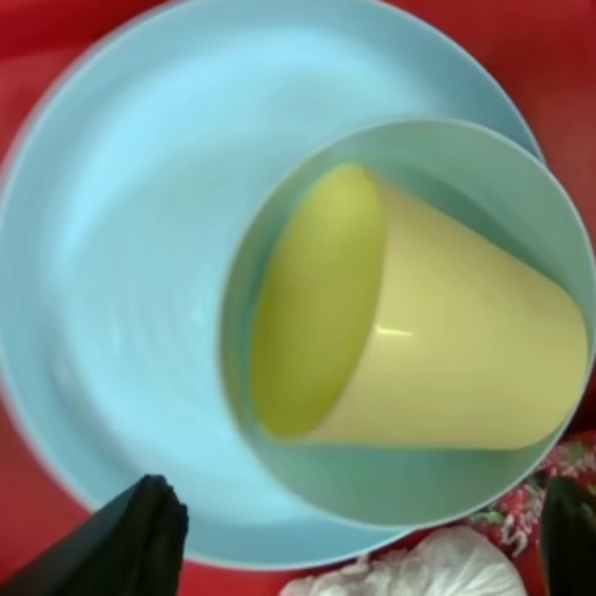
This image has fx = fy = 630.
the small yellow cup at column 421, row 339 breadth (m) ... 0.064
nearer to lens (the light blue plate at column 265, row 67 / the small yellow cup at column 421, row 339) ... small yellow cup
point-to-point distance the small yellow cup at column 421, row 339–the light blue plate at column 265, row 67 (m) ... 0.107
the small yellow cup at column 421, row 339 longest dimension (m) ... 0.095
